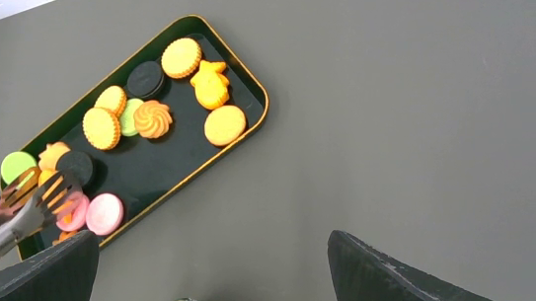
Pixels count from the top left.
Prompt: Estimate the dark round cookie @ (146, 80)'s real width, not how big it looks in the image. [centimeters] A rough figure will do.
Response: 5 cm

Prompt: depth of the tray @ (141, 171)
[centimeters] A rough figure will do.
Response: 42 cm

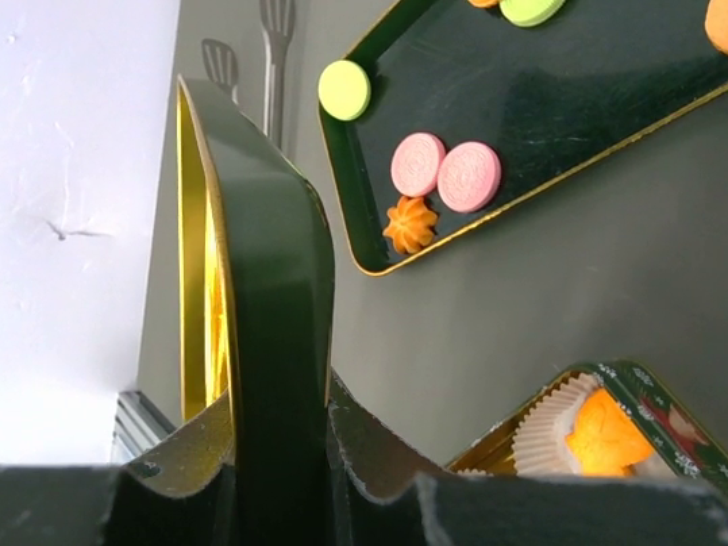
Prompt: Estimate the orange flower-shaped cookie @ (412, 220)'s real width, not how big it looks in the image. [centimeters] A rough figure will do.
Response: 3 cm

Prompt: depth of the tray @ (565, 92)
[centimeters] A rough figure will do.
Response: 30 cm

